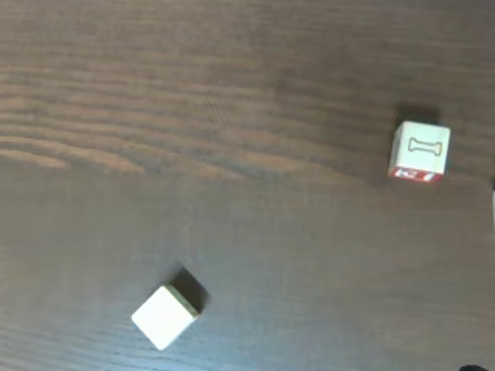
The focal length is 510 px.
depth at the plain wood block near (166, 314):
33cm.
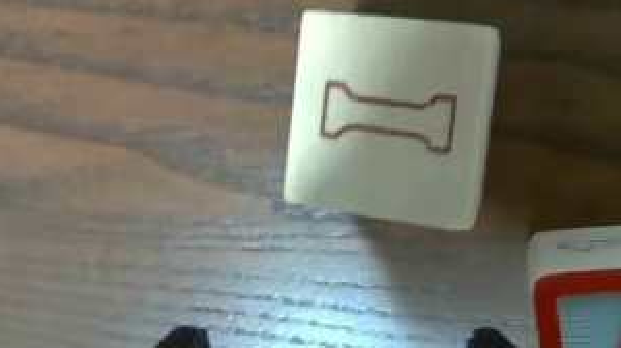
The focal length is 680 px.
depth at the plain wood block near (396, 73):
10cm.
